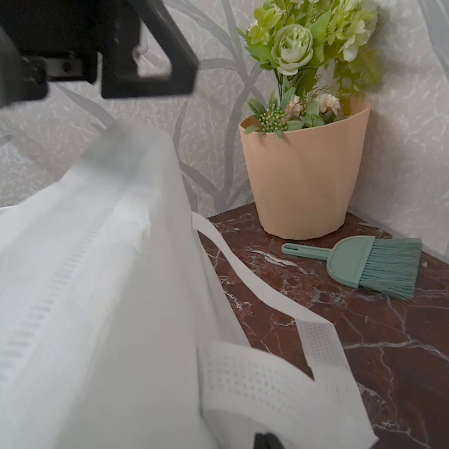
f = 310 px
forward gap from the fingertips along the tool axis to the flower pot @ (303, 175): 411 millimeters
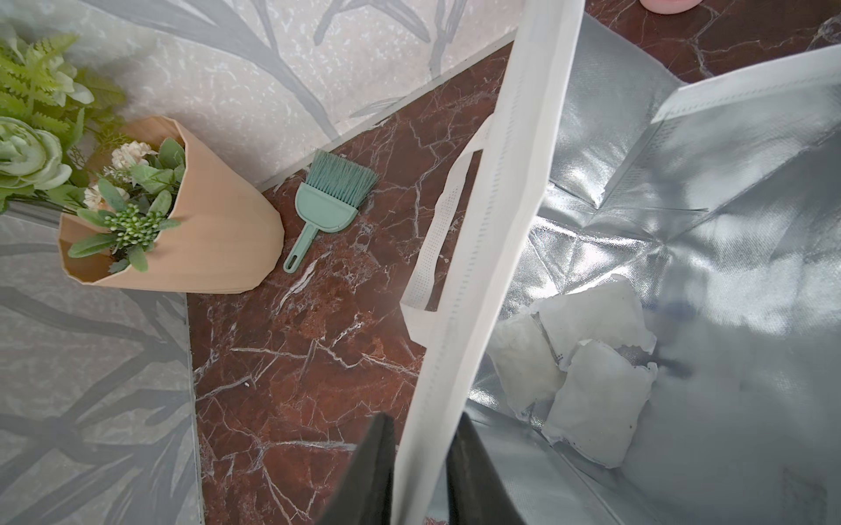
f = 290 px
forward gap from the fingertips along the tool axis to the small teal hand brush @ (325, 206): 395 millimeters
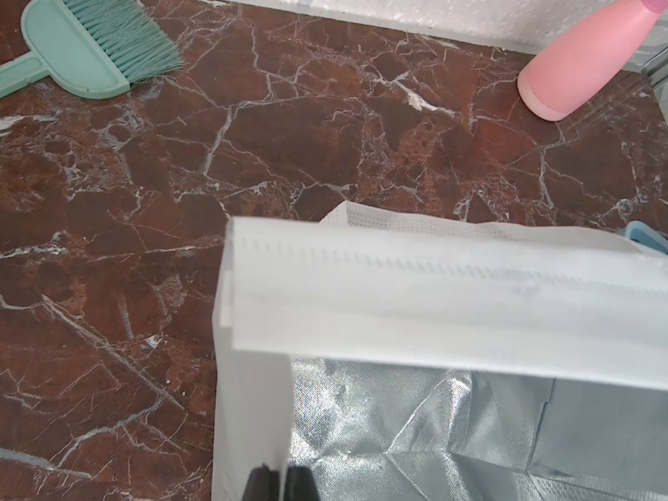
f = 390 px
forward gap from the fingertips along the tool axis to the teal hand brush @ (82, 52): 357 millimeters
